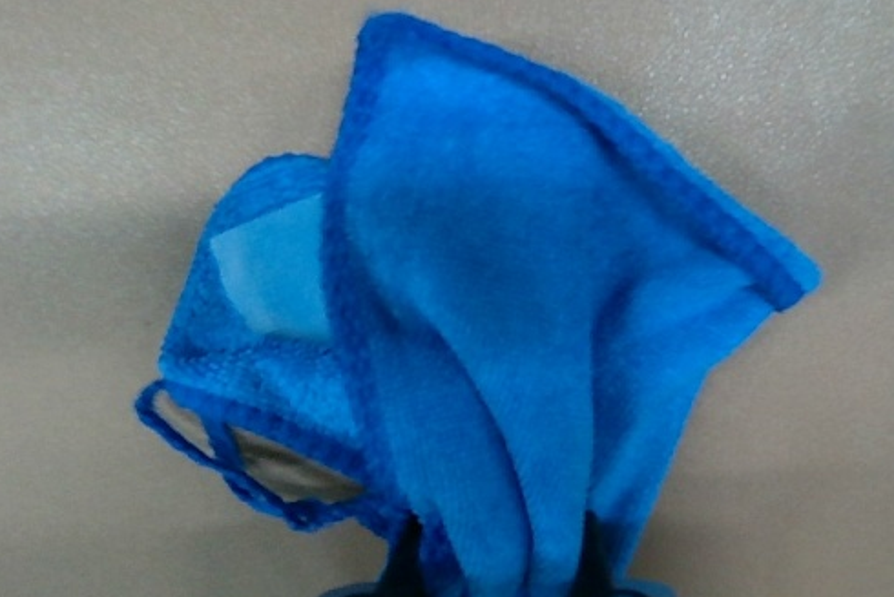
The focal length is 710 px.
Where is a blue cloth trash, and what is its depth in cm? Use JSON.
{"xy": [475, 313], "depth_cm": 12.5}
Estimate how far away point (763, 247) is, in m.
0.128
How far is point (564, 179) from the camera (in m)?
0.126
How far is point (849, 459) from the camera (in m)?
0.150
